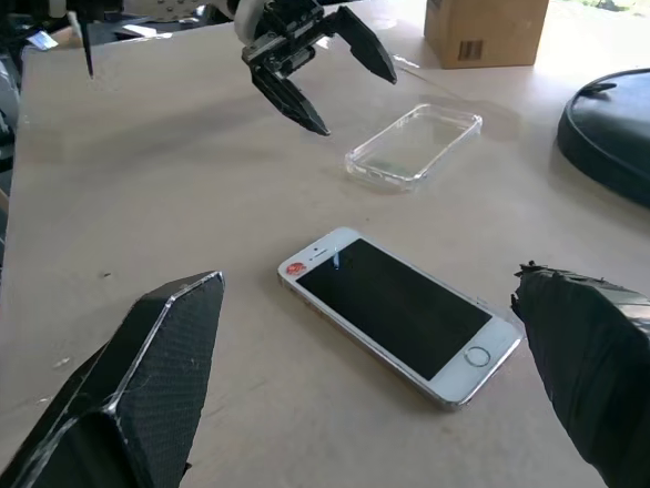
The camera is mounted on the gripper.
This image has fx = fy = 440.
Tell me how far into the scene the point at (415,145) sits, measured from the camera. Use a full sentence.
Relative to the camera, the point at (415,145) sits at a depth of 34.7cm.

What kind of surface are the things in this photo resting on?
They are resting on a smooth, pale tabletop with a few small marks on it.

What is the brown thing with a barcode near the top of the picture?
A cardboard box

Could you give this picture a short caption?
Robot grippers over a tabletop

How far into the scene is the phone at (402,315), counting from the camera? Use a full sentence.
Looking through the camera, the phone at (402,315) is about 21.2cm away.

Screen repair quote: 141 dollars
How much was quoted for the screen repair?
141 dollars

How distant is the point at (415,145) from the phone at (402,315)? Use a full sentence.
Going straight from the phone at (402,315) to the point at (415,145) covers 17.8cm.

